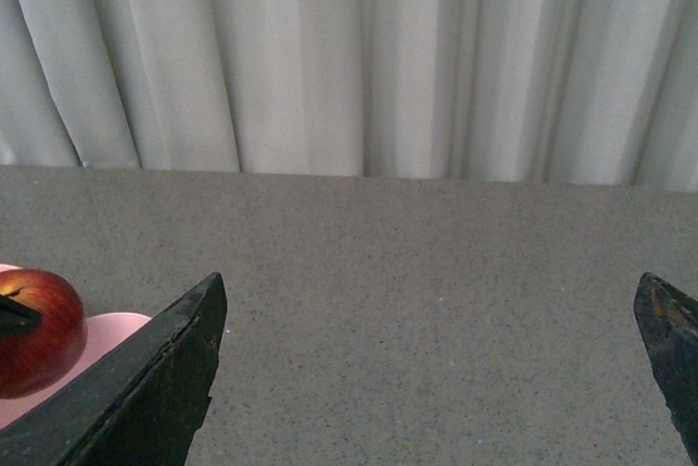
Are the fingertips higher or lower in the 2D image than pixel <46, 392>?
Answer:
Higher
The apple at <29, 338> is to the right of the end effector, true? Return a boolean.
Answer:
False
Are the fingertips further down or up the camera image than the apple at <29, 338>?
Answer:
Up
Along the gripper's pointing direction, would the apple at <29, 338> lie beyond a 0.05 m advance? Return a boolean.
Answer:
True
